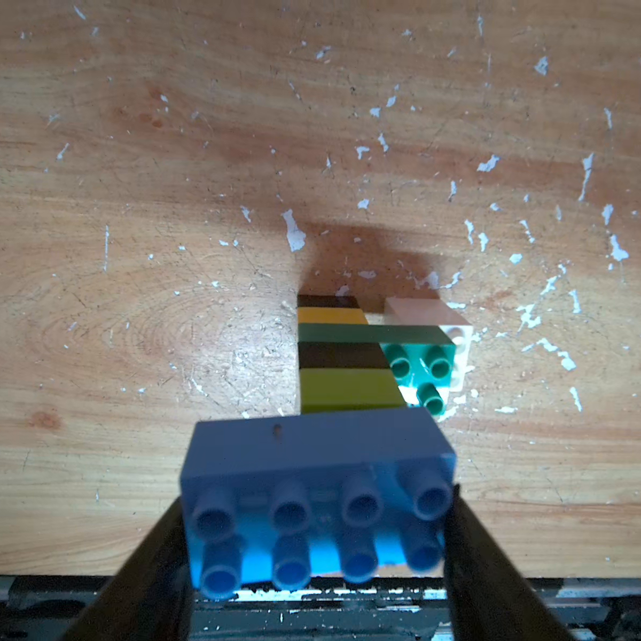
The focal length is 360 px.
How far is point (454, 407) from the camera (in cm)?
22.1
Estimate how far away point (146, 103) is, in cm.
16.0
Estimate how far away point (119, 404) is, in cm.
20.5
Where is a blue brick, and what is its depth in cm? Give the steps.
Position in the image: (311, 495)
Edges: (184, 512), (451, 492)
Size in the image = √((451 - 184)² + (512 - 492)²) = 268 px
Actual size ≈ 5.9 cm
Distance from the camera = focal length × actual size / size in the image = 360 × 5.9 / 268 = 7.9 cm
